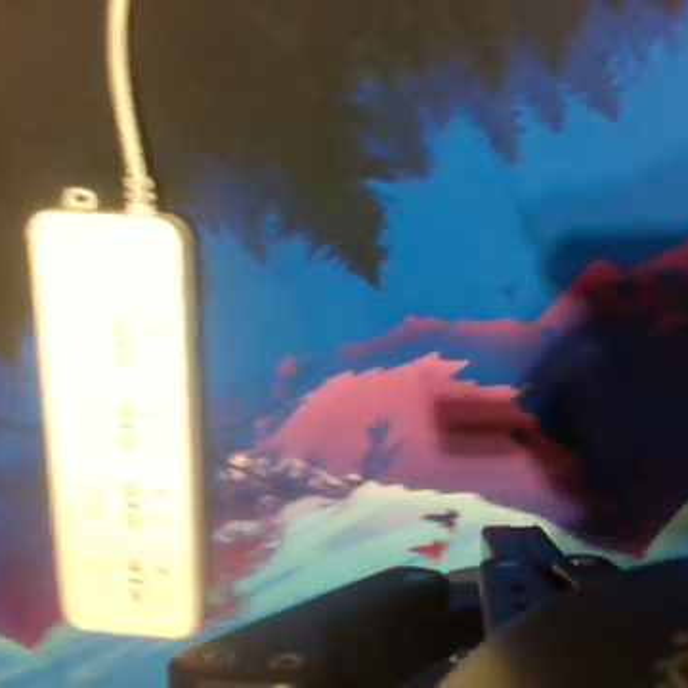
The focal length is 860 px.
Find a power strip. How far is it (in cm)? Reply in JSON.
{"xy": [113, 260], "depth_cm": 40.5}
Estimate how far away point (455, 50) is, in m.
0.39
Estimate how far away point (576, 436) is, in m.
0.43
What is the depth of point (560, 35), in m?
0.39
